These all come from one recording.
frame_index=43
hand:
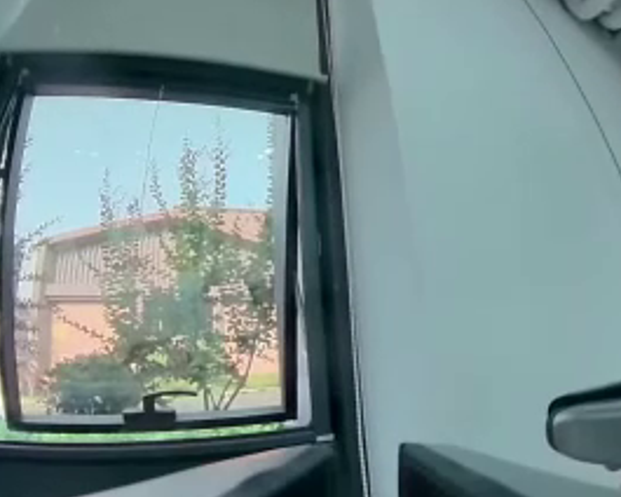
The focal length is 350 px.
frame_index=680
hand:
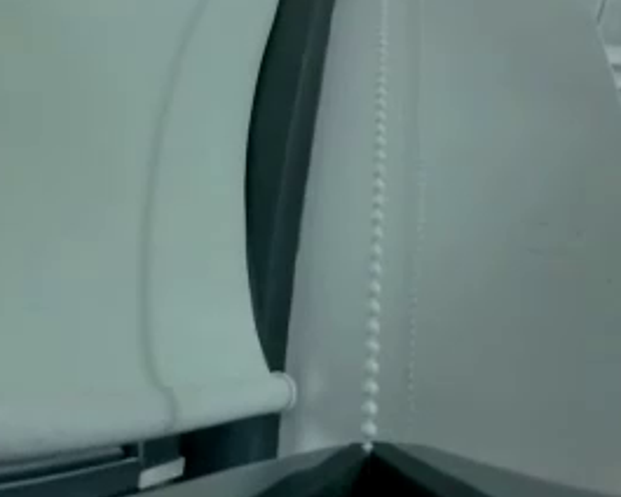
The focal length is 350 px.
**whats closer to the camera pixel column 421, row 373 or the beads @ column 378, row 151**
Pixel column 421, row 373.

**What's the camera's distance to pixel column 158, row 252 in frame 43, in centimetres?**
About 78.4 centimeters.

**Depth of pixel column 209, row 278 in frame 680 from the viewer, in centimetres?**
About 19.7 centimeters.

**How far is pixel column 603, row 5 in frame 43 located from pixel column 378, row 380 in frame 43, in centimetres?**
About 175.2 centimeters.

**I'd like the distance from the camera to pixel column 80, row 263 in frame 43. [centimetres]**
About 73.1 centimeters.

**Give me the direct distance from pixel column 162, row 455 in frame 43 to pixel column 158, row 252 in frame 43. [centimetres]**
About 43.7 centimeters.

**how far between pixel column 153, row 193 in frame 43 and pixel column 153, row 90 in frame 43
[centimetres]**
About 22.9 centimeters.

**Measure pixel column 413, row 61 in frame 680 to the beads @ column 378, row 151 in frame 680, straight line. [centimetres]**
About 8.7 centimeters.

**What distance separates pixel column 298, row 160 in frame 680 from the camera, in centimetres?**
About 25.0 centimeters.

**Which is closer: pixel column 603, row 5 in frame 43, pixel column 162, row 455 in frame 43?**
Pixel column 162, row 455 in frame 43.

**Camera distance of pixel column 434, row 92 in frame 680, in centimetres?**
About 24.3 centimeters.

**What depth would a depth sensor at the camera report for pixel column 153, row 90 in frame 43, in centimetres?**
About 73.7 centimeters.

